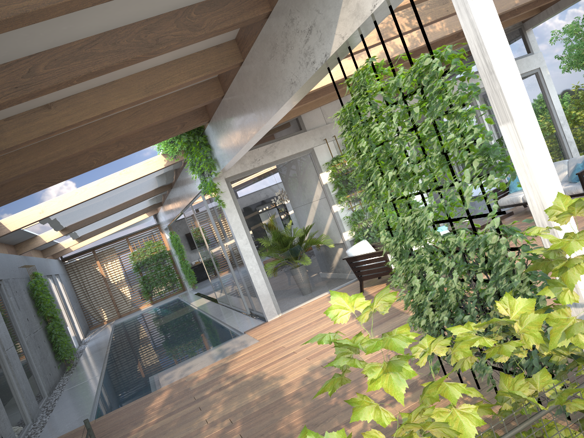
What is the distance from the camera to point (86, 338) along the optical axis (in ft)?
58.8

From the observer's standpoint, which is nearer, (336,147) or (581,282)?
(581,282)

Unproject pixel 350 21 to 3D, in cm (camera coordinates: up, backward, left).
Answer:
(130, -333, -38)

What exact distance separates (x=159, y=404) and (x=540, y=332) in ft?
18.6

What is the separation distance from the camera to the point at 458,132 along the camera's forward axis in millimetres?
2812

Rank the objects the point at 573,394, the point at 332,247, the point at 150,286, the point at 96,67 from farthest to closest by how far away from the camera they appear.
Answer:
the point at 150,286, the point at 332,247, the point at 96,67, the point at 573,394

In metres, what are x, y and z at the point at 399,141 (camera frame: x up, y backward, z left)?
(0.52, -3.41, -0.72)

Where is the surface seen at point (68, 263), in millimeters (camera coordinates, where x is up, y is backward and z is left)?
(-1815, -20502, 9051)

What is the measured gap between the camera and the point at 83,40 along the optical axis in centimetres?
387

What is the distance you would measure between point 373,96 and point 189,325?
403 inches

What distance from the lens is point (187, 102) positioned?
20.8ft

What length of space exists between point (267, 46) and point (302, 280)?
5384 millimetres

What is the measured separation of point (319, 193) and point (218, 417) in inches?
203

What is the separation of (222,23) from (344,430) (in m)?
3.64

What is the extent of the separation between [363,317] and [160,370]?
8.14m

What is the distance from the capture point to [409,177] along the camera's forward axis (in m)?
3.49

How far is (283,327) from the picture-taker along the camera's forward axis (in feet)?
26.6

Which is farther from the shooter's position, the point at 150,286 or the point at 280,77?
the point at 150,286

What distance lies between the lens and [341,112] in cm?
388

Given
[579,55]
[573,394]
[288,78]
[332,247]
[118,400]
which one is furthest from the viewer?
[579,55]

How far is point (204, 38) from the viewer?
4270 mm

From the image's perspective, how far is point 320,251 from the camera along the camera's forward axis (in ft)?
31.1

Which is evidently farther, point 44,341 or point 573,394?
point 44,341
